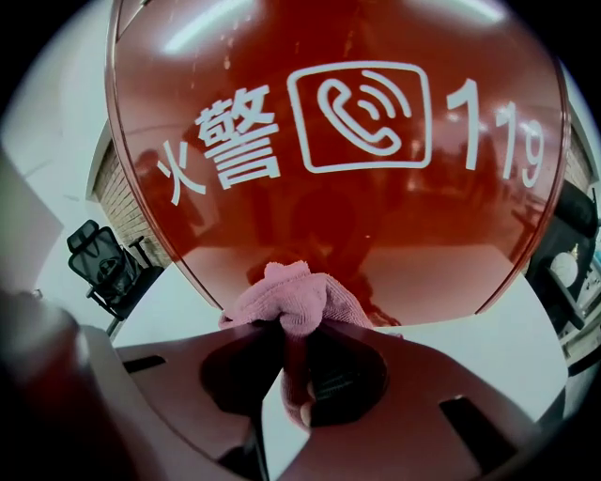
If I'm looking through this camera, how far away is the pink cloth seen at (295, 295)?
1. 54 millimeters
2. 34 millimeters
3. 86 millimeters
3

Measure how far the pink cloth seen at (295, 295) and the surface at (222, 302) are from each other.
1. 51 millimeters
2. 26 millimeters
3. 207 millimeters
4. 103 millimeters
4

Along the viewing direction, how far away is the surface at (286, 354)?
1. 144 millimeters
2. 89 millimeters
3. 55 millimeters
2

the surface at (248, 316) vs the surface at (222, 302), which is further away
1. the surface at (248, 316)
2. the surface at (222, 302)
2

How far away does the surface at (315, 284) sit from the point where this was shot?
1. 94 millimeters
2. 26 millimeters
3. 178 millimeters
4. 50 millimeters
1

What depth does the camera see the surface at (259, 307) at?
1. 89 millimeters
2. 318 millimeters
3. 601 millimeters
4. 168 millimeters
1

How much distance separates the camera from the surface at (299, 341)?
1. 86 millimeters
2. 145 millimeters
1

